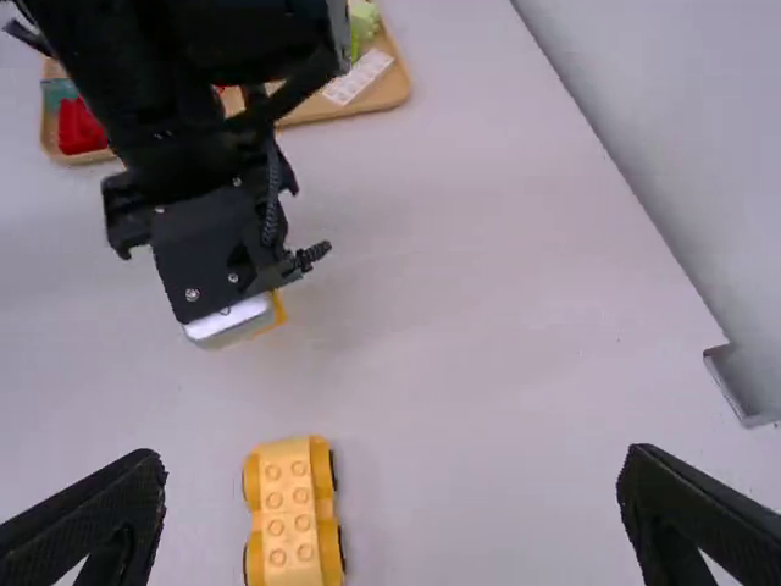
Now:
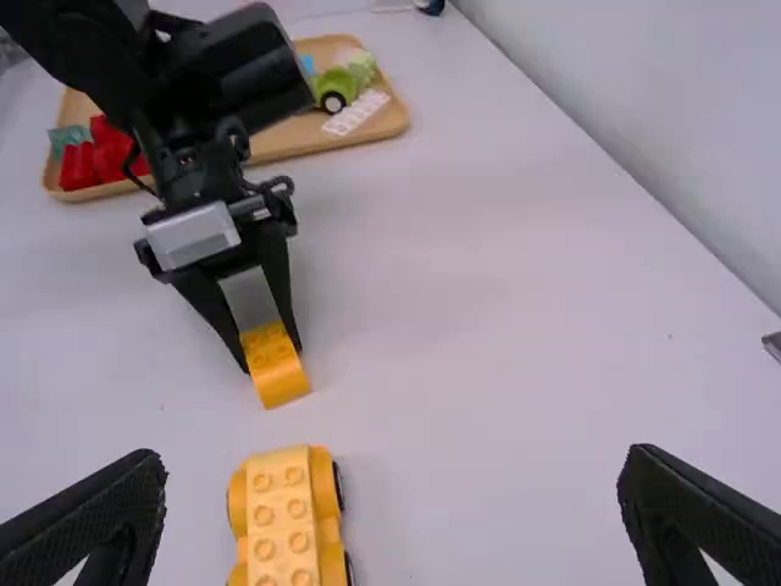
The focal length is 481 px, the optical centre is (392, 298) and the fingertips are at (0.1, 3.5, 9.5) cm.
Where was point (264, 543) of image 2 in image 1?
[275, 523]
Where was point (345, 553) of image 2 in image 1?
[339, 527]
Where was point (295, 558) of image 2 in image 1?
[300, 536]
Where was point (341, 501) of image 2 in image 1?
[335, 481]
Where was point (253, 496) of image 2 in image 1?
[265, 482]
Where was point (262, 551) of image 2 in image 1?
[274, 529]
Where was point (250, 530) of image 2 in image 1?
[264, 510]
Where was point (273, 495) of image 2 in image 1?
[282, 483]
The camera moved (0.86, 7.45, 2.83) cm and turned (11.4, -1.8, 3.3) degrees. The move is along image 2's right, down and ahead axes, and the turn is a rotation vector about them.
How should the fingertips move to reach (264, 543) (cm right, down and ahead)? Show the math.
Match in image 1: (275, 523)
Lens distortion: small
With the camera's turn undone = (275, 523) rotated by (-11.4, 1.8, -3.3) degrees = (295, 658)
Shift in y = 658 - 543 = 115 px
Pixels from centre = 658 - 298 = 360 px
Depth = (focal length · move down - pixels from centre · move ahead) / shift = (481 · 7.45 - 360 · 2.83) / 115 = (3583.45 - 1018.8) / 115 = 2564.65 / 115 = 22.3 cm
Right of the camera ≈ -6.0 cm
Down from the camera ≈ 11.5 cm
Offset = (right, down, depth) - fingertips = (-6.0, 11.5, 22.3) - (0.1, 3.5, 9.5) = (-6.1, 8.0, 12.8) cm
Would the fingertips close on that exact spot? no
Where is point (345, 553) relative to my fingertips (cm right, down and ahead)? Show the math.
Match in image 1: (339, 527)
Lens distortion: small
With the camera's turn undone = (339, 527) rotated by (-11.4, 1.8, -3.3) degrees = (366, 660)
Shift in y = 660 - 553 = 107 px
Pixels from centre = 660 - 298 = 362 px
Depth = (focal length · move down - pixels from centre · move ahead) / shift = (481 · 7.45 - 362 · 2.83) / 107 = (3583.45 - 1024.46) / 107 = 2558.99 / 107 = 23.9 cm
Right of the camera = (x - centre x) · depth / focal length = (345 - 392) · 23.9 / 481 = -2.3 cm
Down from the camera = (y - centre y) · depth / focal length = (553 - 298) · 23.9 / 481 = 12.7 cm
Offset = (right, down, depth) - fingertips = (-2.3, 12.7, 23.9) - (0.1, 3.5, 9.5) = (-2.4, 9.2, 14.4) cm
Would the fingertips close on that exact spot? no
